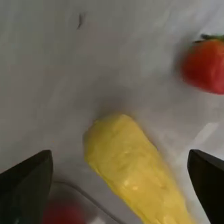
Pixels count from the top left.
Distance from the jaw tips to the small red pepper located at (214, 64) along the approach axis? Roughly 19 millimeters.
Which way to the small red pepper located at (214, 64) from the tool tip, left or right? Right.
